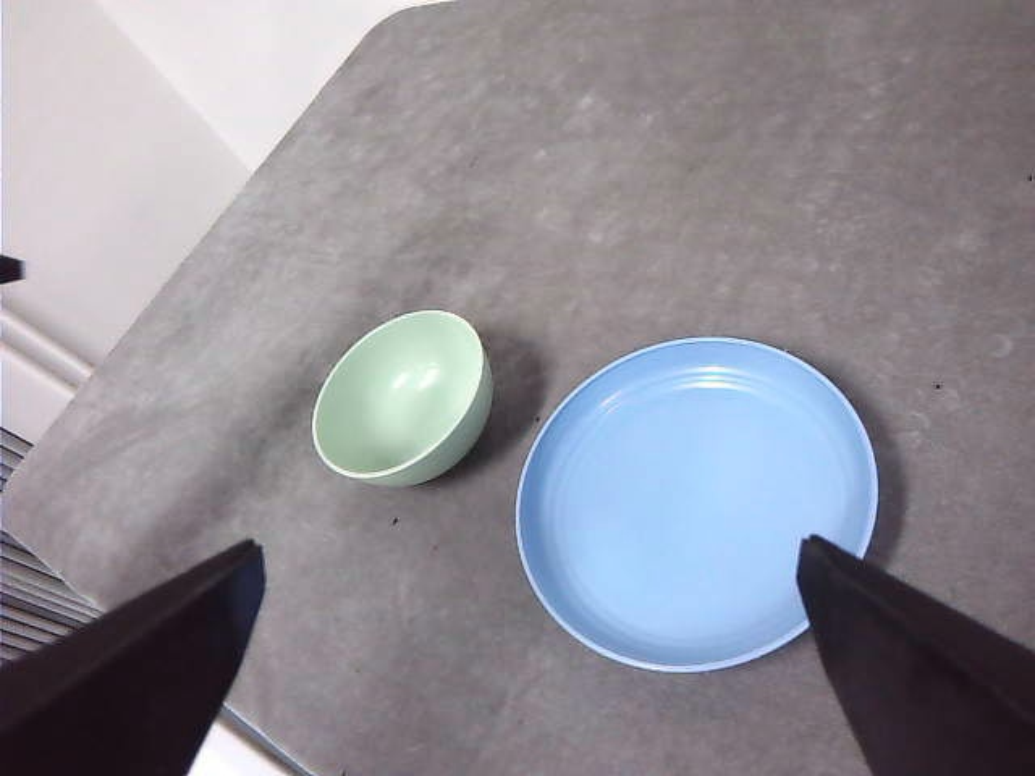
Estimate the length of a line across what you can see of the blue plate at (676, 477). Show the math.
True size ≈ 19.6 cm
Edge pixels: (585, 644), (800, 361)
Size in the image = √((800 − 585)² + (644 − 361)²) = 355 px
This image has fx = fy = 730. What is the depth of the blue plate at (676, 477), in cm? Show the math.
Distance = focal length × true size ÷ size in the image = 730 × 19.6 ÷ 355 = 40.3 cm
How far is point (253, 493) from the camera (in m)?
0.574
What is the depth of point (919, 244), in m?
0.454
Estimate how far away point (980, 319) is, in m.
0.412
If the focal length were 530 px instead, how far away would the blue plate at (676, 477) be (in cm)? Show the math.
Distance = focal length × true size ÷ size in the image = 530 × 19.6 ÷ 355 = 29.3 cm
